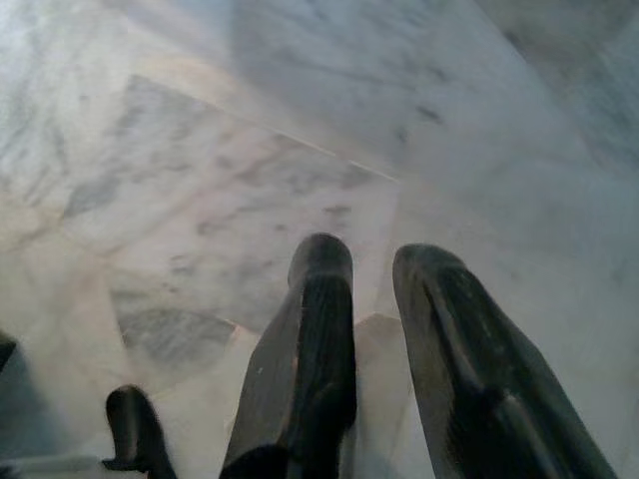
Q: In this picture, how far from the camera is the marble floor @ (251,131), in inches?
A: 26.6 in
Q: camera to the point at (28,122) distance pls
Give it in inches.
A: 28.2 in
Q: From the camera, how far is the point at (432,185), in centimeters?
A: 65.1 cm
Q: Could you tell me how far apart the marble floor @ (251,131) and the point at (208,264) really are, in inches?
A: 9.2 in
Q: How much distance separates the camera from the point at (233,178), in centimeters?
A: 66.9 cm
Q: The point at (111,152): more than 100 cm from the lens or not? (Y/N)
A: N
